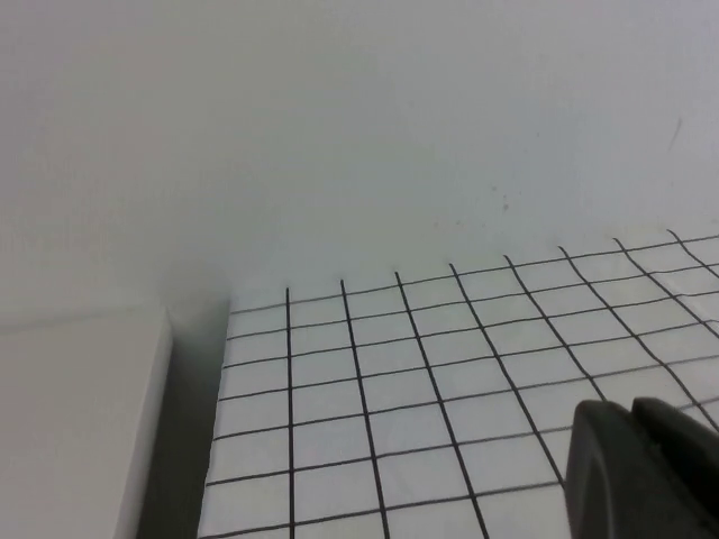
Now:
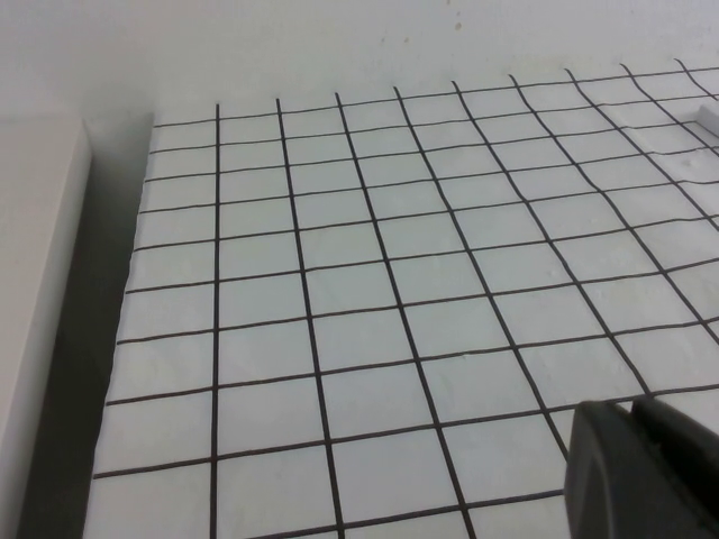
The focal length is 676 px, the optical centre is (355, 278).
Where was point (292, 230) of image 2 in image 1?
[361, 410]
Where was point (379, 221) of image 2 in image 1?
[444, 402]
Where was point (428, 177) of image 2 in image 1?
[488, 353]
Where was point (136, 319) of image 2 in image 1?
[217, 512]
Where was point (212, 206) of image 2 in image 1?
[285, 390]
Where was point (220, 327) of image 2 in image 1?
[296, 519]
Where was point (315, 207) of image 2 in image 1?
[381, 388]
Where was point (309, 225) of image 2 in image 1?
[377, 407]
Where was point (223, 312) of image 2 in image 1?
[298, 503]
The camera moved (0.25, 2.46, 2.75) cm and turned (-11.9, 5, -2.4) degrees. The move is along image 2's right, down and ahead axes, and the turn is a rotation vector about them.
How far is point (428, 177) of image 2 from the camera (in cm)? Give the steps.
In image 1: (488, 353)
Lens distortion: small
Corrected for the turn = (488, 353) rotated by (11.9, -5, 2.4) degrees = (427, 216)
Disparity in y = 216 − 177 = 39 px
Pixels from centre = 216 − 278 = -62 px
Depth = (focal length × move down − pixels from centre × move ahead) ÷ disparity = (676 × 2.46 − (-62) × 2.75) ÷ 39 = (1662.96 − (-170.5)) ÷ 39 = 1833.46 ÷ 39 = 47.0 cm
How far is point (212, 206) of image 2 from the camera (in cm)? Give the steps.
In image 1: (285, 390)
Lens distortion: small
Corrected for the turn = (285, 390) rotated by (11.9, -5, 2.4) degrees = (224, 245)
Disparity in y = 245 − 206 = 39 px
Pixels from centre = 245 − 278 = -33 px
Depth = (focal length × move down − pixels from centre × move ahead) ÷ disparity = (676 × 2.46 − (-33) × 2.75) ÷ 39 = (1662.96 − (-90.75)) ÷ 39 = 1753.71 ÷ 39 = 45.0 cm
